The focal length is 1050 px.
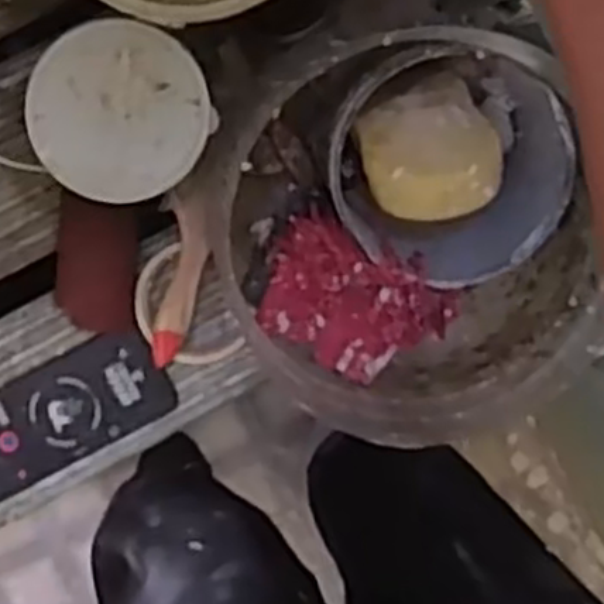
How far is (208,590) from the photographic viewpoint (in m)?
0.74

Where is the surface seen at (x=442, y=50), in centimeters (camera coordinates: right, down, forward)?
(8.1, -14.6, 60.3)

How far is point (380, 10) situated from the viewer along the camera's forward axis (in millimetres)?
783

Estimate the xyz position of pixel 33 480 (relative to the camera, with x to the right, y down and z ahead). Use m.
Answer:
(-0.205, 0.135, 0.805)

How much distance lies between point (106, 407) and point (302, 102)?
0.891 ft

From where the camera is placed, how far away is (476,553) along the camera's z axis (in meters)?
0.73

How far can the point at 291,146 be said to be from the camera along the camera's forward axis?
2.459ft

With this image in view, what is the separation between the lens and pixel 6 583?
54.79 inches

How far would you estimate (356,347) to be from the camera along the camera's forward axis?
689 millimetres

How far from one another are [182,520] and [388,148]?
0.37m

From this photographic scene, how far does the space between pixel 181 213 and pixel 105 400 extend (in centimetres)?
15.6

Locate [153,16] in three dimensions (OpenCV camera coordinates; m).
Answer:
(-0.083, -0.160, 0.577)

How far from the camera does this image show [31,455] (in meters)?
0.79

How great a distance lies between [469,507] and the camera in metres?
0.83

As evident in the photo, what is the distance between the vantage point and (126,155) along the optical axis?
621 mm
